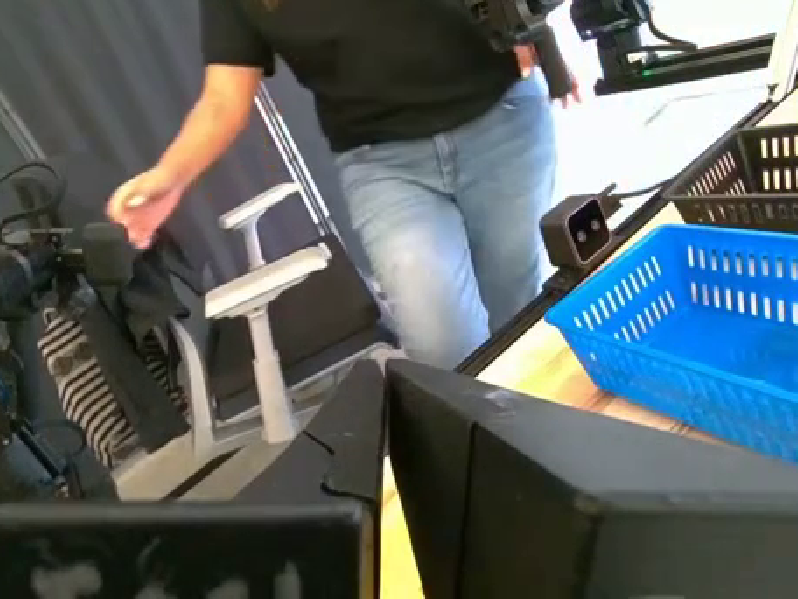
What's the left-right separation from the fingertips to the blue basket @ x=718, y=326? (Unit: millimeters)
221 millimeters right

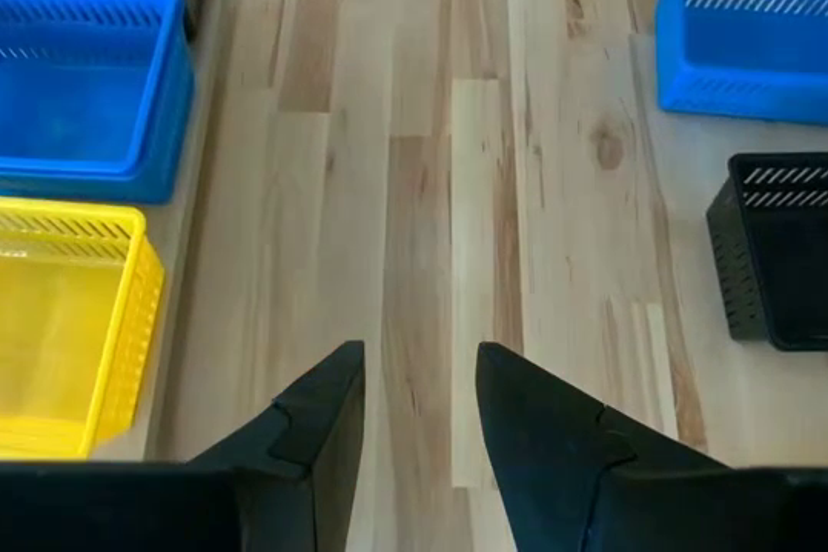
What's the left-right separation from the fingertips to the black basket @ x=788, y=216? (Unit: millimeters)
259 millimeters right

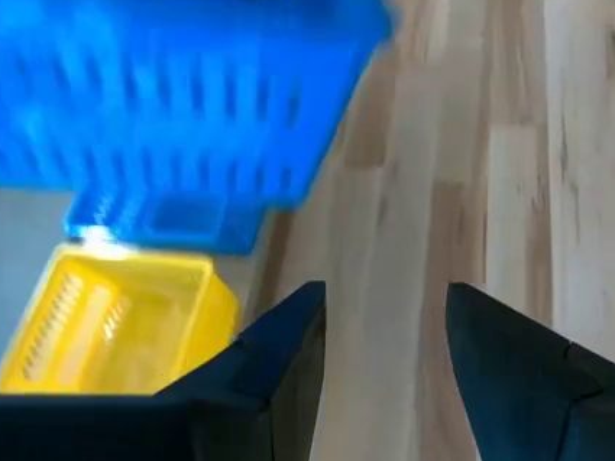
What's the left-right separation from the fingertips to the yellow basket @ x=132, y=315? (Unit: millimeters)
193 millimeters left

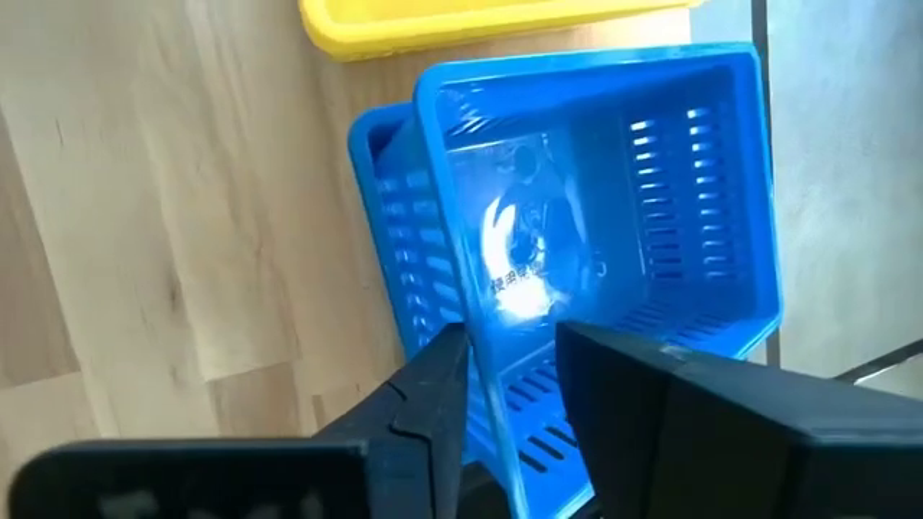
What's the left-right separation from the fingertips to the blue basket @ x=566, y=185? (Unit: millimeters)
45 millimeters right

